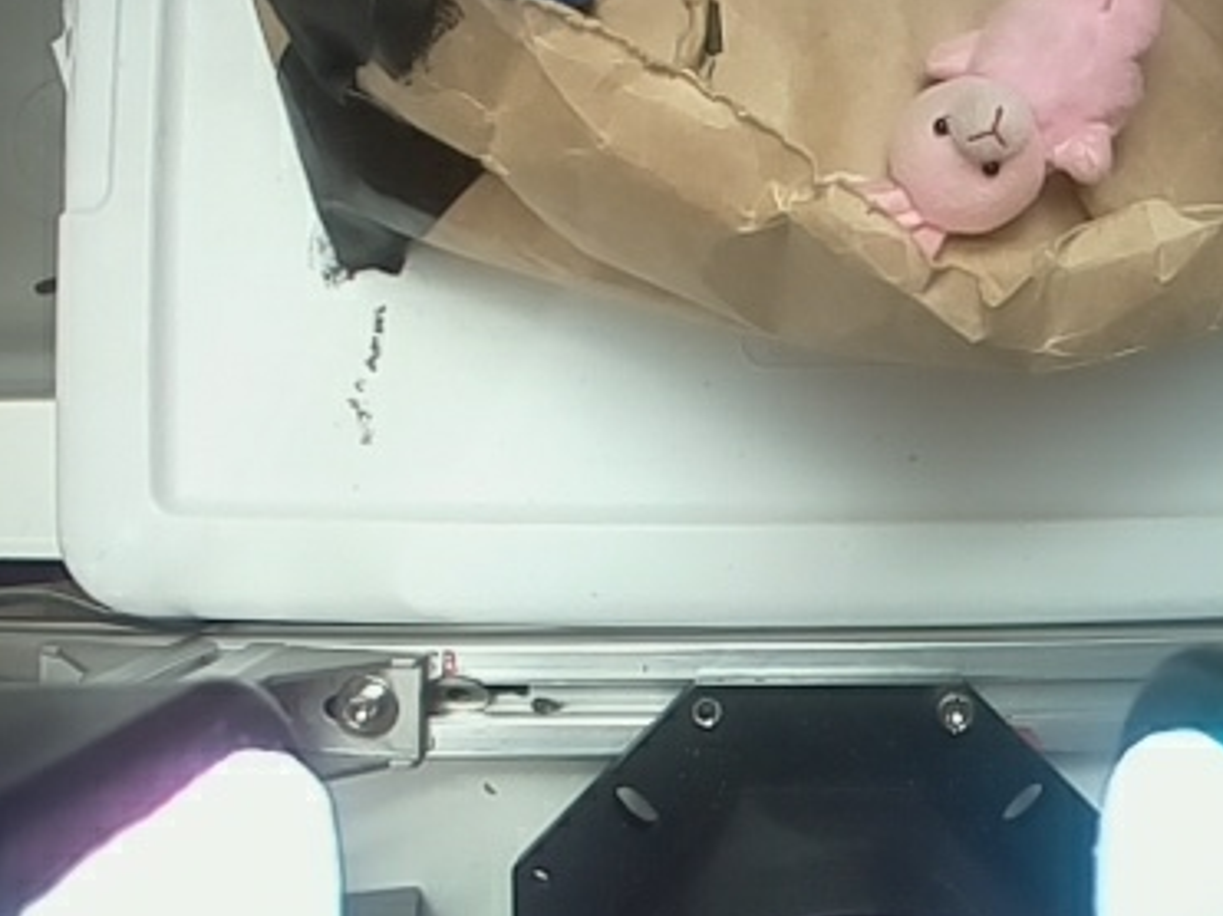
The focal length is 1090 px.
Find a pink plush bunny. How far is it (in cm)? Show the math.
Position in the image: (1033, 97)
Endpoints: (974, 35), (1091, 183)
Size in the image = √((1091 − 974)² + (183 − 35)²) = 189 px
Real size ≈ 4.6 cm
Depth = focal length × real size ÷ size in the image = 1090 × 4.6 ÷ 189 = 26.5 cm
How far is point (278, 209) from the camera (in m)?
0.282
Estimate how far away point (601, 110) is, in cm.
16.8
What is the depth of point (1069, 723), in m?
0.272
